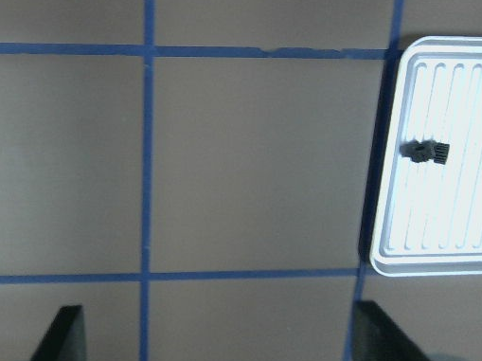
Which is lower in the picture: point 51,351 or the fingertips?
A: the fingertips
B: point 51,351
B

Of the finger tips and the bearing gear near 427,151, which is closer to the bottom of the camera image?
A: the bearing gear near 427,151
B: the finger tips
B

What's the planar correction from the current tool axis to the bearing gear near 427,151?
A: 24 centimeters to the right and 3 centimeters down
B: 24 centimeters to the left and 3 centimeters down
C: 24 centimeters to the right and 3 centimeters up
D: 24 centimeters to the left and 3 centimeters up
C

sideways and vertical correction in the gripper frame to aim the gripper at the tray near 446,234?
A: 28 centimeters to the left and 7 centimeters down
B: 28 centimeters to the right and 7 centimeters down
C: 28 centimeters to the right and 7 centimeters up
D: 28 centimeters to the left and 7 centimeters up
B

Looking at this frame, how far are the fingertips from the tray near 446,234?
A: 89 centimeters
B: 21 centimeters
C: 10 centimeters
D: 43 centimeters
D

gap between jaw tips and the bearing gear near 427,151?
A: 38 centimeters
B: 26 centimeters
A

